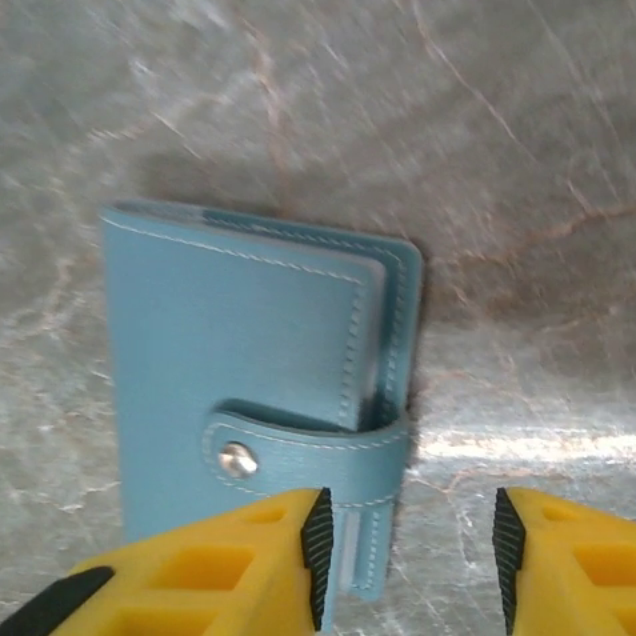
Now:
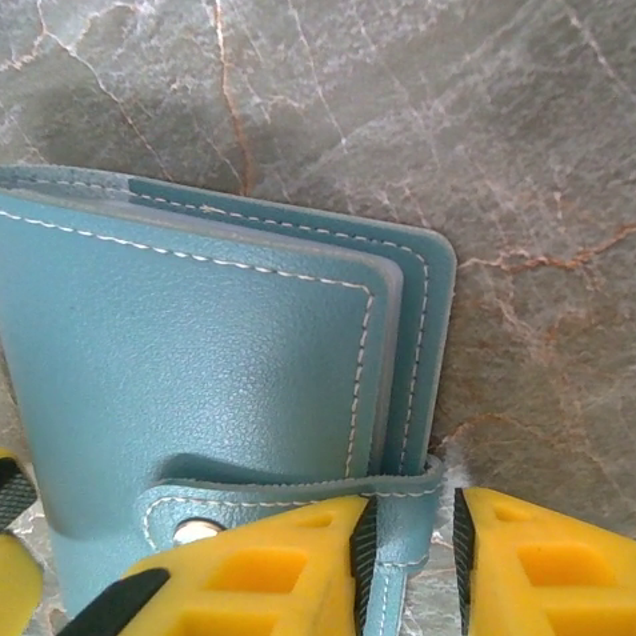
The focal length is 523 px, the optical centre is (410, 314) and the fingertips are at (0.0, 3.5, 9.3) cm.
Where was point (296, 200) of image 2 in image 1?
[318, 222]
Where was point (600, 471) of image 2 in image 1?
[530, 410]
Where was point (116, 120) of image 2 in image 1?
[197, 171]
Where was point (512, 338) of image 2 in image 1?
[465, 313]
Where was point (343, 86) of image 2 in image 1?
[352, 148]
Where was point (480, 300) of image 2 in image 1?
[442, 287]
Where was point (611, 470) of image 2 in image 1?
[537, 408]
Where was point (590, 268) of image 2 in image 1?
[512, 262]
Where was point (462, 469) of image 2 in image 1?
[433, 417]
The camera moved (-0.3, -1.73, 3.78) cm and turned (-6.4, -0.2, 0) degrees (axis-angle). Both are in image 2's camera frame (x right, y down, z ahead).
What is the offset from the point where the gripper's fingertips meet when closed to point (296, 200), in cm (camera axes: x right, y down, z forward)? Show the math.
Match in image 1: (318, 222)
Lens distortion: small
Without the rotation = (318, 222) rotated by (6.4, 0.2, 0) degrees = (317, 160)
Parallax in y = 160 - 200 = -40 px
Pixels from centre = 160 - 314 = -154 px
Depth = (focal length * move down - pixels from centre * move ahead) / parallax = (523 * (-1.73) - (-154) * 3.78) / (-40) = (-904.79 - (-582.12)) / (-40) = -322.67 / (-40) = 8.1 cm
Right of the camera = (x - centre x) * depth / focal length = (296 - 410) * 8.1 / 523 = -1.8 cm
Down from the camera = (y - centre y) * depth / focal length = (200 - 314) * 8.1 / 523 = -1.8 cm
From the fingertips = (right, down, depth) - fingertips = (-1.8, -1.8, 8.1) - (0.0, 3.5, 9.3) = (-1.8, -5.3, -1.2) cm
Between the fingers? no
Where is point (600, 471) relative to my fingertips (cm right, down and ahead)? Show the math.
Match in image 1: (530, 410)
Lens distortion: small
Without the rotation = (530, 410) rotated by (6.4, 0.2, 0) degrees = (530, 351)
Parallax in y = 351 - 471 = -120 px
Pixels from centre = 351 - 314 = 37 px
Depth = (focal length * move down - pixels from centre * move ahead) / parallax = (523 * (-1.73) - 37 * 3.78) / (-120) = (-904.79 - 139.86) / (-120) = -1044.65 / (-120) = 8.7 cm
Right of the camera = (x - centre x) * depth / focal length = (600 - 410) * 8.7 / 523 = 3.2 cm
Down from the camera = (y - centre y) * depth / focal length = (471 - 314) * 8.7 / 523 = 2.6 cm
From the fingertips = (right, down, depth) - fingertips = (3.2, 2.6, 8.7) - (0.0, 3.5, 9.3) = (3.2, -0.9, -0.6) cm
Between the fingers? maybe
